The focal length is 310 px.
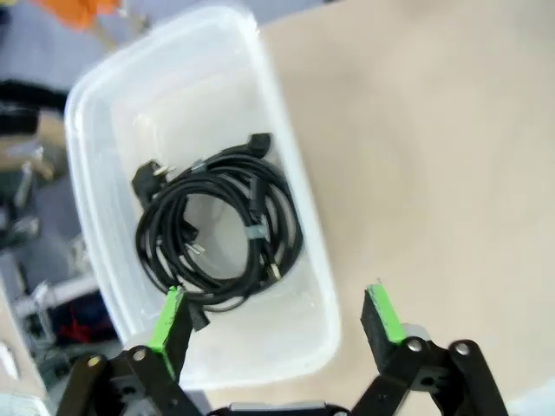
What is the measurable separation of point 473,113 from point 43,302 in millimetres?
1321

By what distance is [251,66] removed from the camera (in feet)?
1.040

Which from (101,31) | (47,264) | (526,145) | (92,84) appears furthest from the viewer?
(47,264)

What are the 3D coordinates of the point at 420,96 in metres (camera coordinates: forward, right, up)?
(0.309, 0.160, 0.130)

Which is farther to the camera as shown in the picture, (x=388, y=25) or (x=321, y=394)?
(x=321, y=394)

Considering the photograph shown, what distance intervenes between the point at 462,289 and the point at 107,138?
0.445 meters

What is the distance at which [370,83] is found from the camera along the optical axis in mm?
318

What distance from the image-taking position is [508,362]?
31.0 cm

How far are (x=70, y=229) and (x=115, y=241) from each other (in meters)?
1.542

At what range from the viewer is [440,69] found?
300mm

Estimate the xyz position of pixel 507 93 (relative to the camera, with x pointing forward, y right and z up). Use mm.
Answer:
(284, 277, 144)

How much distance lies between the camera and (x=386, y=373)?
0.082m

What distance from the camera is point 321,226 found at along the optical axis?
1.132ft

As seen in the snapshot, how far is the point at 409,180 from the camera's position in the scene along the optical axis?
32.1 centimetres

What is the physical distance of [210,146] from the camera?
1.146ft

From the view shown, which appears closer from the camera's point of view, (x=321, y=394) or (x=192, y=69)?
(x=192, y=69)

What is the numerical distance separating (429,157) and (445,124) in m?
0.043
